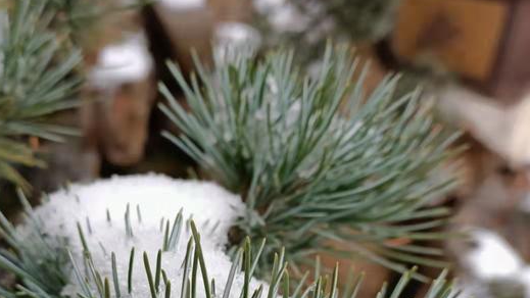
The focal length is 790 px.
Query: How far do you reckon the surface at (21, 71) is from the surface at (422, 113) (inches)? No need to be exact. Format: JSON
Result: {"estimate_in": 5}
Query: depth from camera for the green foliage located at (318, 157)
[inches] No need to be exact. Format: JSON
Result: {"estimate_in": 9}
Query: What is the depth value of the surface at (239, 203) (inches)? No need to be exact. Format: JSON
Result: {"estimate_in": 9}
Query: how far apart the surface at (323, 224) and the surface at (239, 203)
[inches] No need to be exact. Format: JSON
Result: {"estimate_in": 1}
